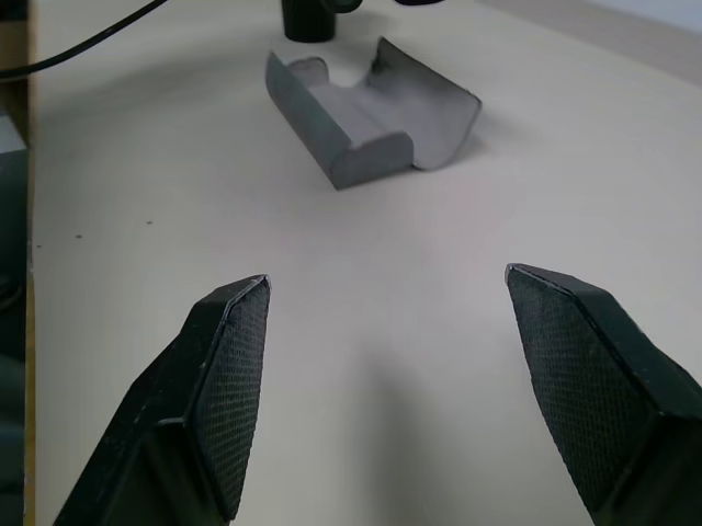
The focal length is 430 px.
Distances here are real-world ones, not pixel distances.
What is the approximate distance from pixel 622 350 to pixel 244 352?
0.06 metres

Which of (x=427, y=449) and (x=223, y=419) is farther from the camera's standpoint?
(x=427, y=449)

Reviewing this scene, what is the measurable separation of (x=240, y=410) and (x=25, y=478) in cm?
13.3

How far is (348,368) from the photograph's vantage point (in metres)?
0.18

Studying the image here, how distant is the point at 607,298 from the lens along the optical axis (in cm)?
7.3

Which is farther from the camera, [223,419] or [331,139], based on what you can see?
[331,139]

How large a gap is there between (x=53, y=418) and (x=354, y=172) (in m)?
0.20

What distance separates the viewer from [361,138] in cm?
25.8

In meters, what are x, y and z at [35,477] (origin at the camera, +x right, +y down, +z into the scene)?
(-0.109, 0.076, 0.153)

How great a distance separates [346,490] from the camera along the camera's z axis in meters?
0.14

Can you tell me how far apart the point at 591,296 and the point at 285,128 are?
0.947 feet

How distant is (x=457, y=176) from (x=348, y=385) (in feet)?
0.57

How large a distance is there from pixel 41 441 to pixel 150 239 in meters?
0.11

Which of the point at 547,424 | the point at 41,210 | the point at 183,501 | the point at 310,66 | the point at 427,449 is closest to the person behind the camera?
the point at 183,501

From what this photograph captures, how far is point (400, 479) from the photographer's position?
5.75 inches

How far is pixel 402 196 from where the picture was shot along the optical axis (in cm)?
27.0

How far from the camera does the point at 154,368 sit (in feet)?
0.21

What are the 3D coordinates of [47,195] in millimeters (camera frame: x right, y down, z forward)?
(-183, -43, 266)

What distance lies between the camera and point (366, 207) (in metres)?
0.26

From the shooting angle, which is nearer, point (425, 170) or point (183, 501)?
point (183, 501)

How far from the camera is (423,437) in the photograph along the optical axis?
6.17 inches

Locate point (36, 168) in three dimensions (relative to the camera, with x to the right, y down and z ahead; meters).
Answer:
(-0.206, -0.065, 0.289)

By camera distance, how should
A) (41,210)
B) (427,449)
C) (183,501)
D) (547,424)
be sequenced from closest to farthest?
1. (183,501)
2. (547,424)
3. (427,449)
4. (41,210)
